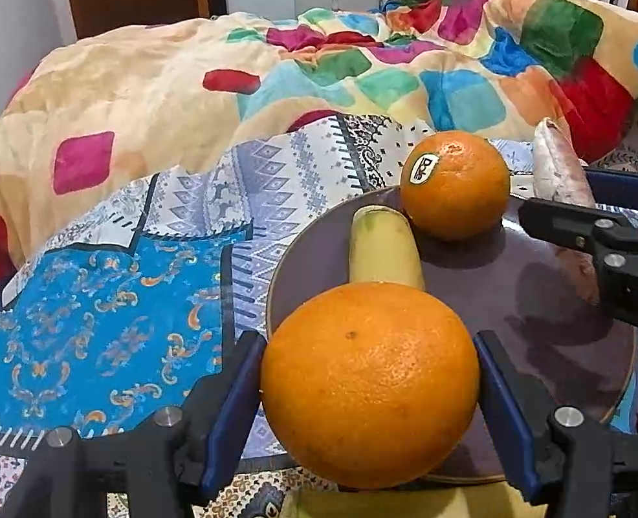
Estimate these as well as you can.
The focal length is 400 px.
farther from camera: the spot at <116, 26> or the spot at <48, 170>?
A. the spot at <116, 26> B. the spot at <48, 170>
A. the spot at <116, 26>
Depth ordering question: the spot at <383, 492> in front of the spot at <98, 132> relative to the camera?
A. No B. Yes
B. Yes
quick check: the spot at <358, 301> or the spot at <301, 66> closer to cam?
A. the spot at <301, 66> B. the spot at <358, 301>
B. the spot at <358, 301>
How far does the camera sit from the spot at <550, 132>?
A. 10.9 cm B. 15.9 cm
B. 15.9 cm
